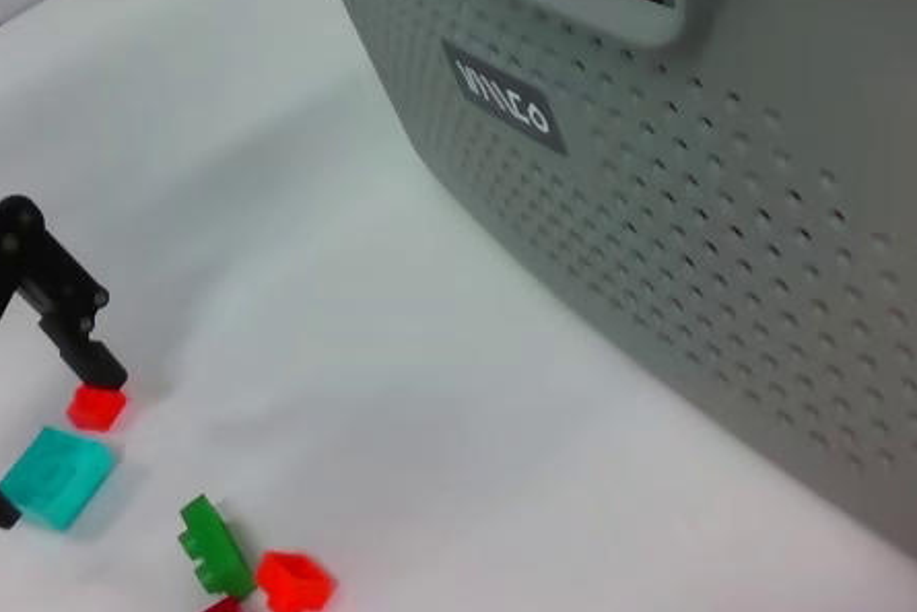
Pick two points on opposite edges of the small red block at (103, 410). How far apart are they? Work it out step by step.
Real size: about 2.0 cm
Edge pixels: (69, 405), (122, 414)
Apparent size = sqrt((122 - 69)^2 + (414 - 405)^2) = 54 px
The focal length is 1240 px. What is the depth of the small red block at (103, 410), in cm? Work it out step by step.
Depth = focal length * real size / apparent size = 1240 * 2.0 / 54 = 45.9 cm
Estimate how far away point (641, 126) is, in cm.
27.1
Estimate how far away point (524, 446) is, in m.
0.369
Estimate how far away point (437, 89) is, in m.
0.389
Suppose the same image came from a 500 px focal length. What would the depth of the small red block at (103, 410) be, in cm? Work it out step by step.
Depth = focal length * real size / apparent size = 500 * 2.0 / 54 = 18.5 cm
